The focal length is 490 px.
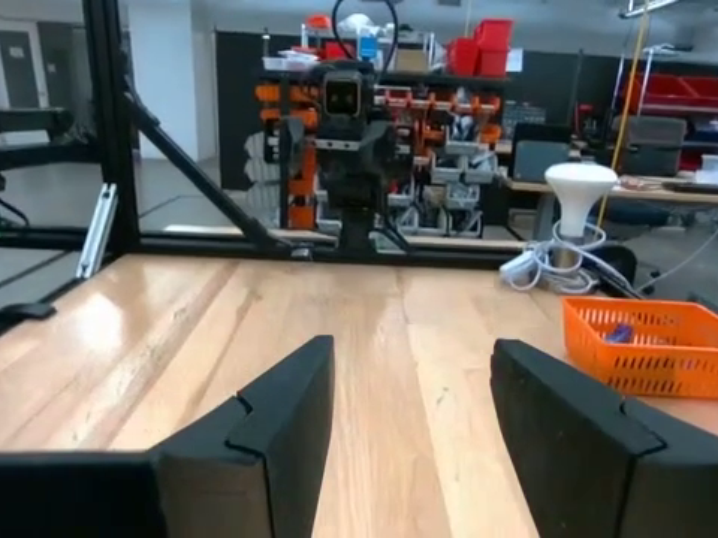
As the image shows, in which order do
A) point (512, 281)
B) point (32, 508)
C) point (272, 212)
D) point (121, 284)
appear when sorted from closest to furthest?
1. point (32, 508)
2. point (121, 284)
3. point (512, 281)
4. point (272, 212)

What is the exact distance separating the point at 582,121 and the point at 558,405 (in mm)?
5156

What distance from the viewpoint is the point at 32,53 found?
472.0cm

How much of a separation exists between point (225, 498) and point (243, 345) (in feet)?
1.50

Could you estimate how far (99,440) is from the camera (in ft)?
1.13

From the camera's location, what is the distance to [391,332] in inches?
20.91

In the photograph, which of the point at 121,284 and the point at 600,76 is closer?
the point at 121,284

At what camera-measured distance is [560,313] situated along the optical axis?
0.60m

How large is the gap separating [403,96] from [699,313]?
1.93m

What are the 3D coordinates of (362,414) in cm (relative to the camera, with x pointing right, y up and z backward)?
(0.3, -11.8, -38.7)

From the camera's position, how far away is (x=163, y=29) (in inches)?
192.44

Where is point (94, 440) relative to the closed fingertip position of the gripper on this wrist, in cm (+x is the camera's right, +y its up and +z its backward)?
(-20.2, -10.5, -23.6)

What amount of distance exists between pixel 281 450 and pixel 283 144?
0.54m

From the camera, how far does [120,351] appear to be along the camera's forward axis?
1.520ft

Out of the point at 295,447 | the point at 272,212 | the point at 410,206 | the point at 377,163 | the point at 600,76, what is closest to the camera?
the point at 295,447

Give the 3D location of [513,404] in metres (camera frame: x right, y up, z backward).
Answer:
(0.029, -0.026, -0.090)

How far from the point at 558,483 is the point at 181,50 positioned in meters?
5.69

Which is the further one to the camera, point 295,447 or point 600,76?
point 600,76

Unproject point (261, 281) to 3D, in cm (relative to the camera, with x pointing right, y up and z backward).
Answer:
(-13.2, -1.7, -65.0)

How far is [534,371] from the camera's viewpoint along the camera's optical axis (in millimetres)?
83

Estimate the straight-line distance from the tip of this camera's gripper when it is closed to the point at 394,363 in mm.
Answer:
365

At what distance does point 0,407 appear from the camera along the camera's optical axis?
1.231 feet

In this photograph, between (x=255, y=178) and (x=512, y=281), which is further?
(x=255, y=178)

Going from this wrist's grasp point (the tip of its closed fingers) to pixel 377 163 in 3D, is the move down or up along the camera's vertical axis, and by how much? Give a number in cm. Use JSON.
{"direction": "up", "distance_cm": 14.1}

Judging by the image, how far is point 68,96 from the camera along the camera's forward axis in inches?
190.11

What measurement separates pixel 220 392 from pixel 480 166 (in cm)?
204.3

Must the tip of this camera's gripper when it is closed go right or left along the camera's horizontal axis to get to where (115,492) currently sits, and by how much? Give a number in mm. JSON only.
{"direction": "left", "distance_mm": 29}
